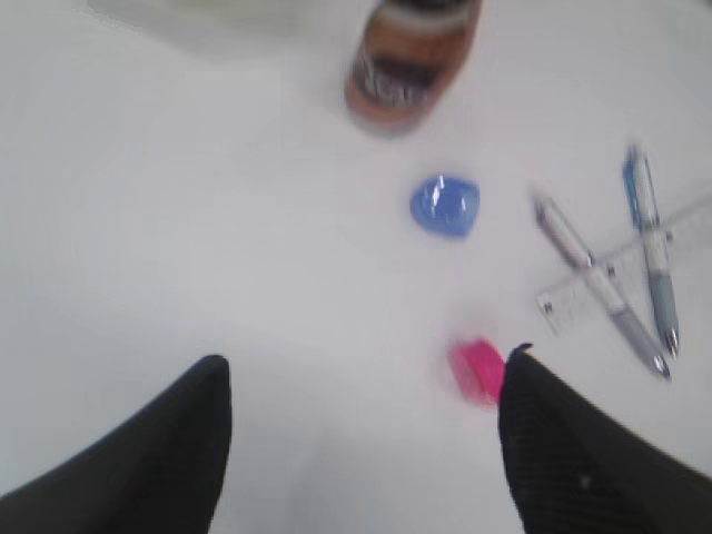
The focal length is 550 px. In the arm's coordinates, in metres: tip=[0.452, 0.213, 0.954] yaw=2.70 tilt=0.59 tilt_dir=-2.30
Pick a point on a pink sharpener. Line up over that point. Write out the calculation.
Pink sharpener: pixel (475, 371)
Spot straight below the gripper: (297, 369)
Error right in the image ≈ 0.092 m
Error up in the image ≈ 0.000 m
Image right, in the arm's axes = (cos(yaw), sin(yaw)) = (cos(2.70), sin(2.70)) = (-0.904, 0.427)
Image up, in the arm's axes = (-sin(yaw), cos(yaw)) = (-0.427, -0.904)
Move = error right × image right + error up × image up = 0.092 × (-0.904, 0.427) + 0.000 × (-0.427, -0.904) = (-0.083, 0.039) m
Target = tip + move = (0.452, 0.213) + (-0.083, 0.039) = (0.369, 0.252) m
Distance to move = √((-0.083)² + 0.039²) = 0.092 m
Lined up already (within 0.02 m)? 0.092 ≥ 0.02, so no
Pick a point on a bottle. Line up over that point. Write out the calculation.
Bottle: pixel (407, 62)
Spot straight below the gripper: (297, 369)
Error right in the image ≈ 0.042 m
Error up in the image ≈ 0.147 m
Image right, in the arm's axes = (cos(yaw), sin(yaw)) = (cos(2.70), sin(2.70)) = (-0.904, 0.427)
Image up, in the arm's axes = (-sin(yaw), cos(yaw)) = (-0.427, -0.904)
Move = error right × image right + error up × image up = 0.042 × (-0.904, 0.427) + 0.147 × (-0.427, -0.904) = (-0.101, -0.115) m
Target = tip + move = (0.452, 0.213) + (-0.101, -0.115) = (0.351, 0.098) m
Distance to move = √((-0.101)² + (-0.115)²) = 0.153 m
Lined up already (within 0.02 m)? 0.153 ≥ 0.02, so no
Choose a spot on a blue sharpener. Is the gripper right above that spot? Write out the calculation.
Blue sharpener: pixel (445, 206)
Spot straight below the gripper: (297, 369)
Error right in the image ≈ 0.084 m
Error up in the image ≈ 0.095 m
Image right, in the arm's axes = (cos(yaw), sin(yaw)) = (cos(2.70), sin(2.70)) = (-0.904, 0.427)
Image up, in the arm's axes = (-sin(yaw), cos(yaw)) = (-0.427, -0.904)
Move = error right × image right + error up × image up = 0.084 × (-0.904, 0.427) + 0.095 × (-0.427, -0.904) = (-0.117, -0.050) m
Target = tip + move = (0.452, 0.213) + (-0.117, -0.050) = (0.335, 0.163) m
Distance to move = √((-0.117)² + (-0.050)²) = 0.127 m
Lined up (within 0.02 m)? 0.127 ≥ 0.02, so no
